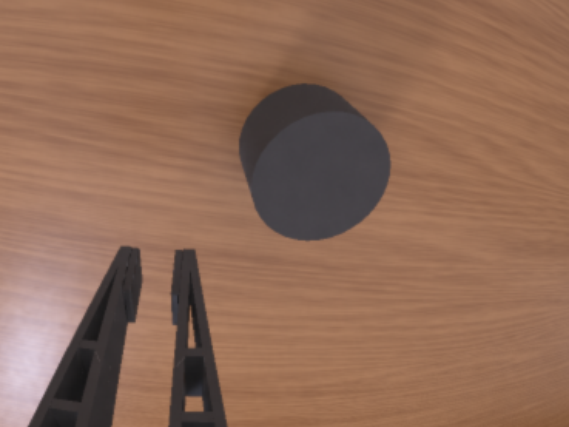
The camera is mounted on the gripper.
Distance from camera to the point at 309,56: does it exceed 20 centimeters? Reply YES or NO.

NO

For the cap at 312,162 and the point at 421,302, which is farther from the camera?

point at 421,302

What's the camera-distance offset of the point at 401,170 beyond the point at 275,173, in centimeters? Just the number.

3.8

